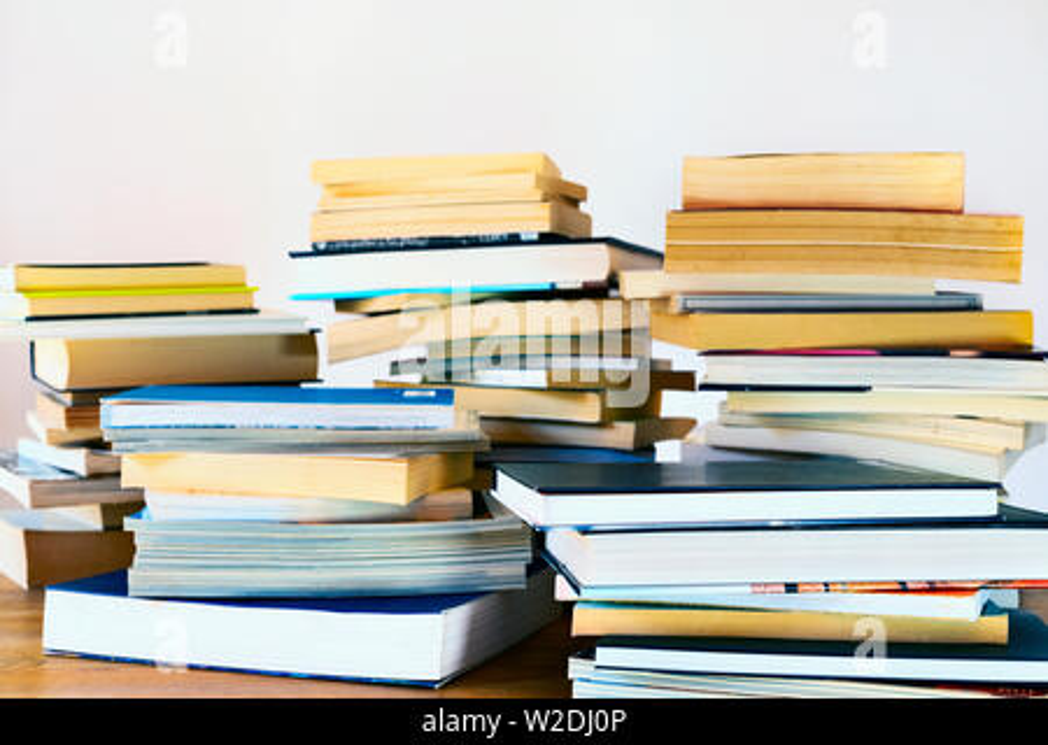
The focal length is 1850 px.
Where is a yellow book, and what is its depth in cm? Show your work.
Location: (781, 625)
Endpoints: (571, 615), (1004, 629)
Size in pixels = sqrt((1004 - 571)^2 + (629 - 615)^2) = 433 px
Physical size: about 22.6 cm
Distance from the camera = focal length * physical size / size in pixels = 1850 * 22.6 / 433 = 96.6 cm
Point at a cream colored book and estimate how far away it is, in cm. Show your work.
Location: (827, 182)
Endpoints: (685, 182), (962, 180)
Size in pixels = sqrt((962 - 685)^2 + (182 - 180)^2) = 277 px
Physical size: about 16.3 cm
Distance from the camera = focal length * physical size / size in pixels = 1850 * 16.3 / 277 = 108.9 cm
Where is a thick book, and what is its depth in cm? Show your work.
Location: (299, 629)
Endpoints: (47, 629), (550, 620)
Size in pixels = sqrt((550 - 47)^2 + (629 - 620)^2) = 503 px
Physical size: about 28.0 cm
Distance from the camera = focal length * physical size / size in pixels = 1850 * 28.0 / 503 = 103.0 cm
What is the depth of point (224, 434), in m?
1.056
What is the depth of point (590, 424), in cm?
121.3
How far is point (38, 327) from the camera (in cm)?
121.0
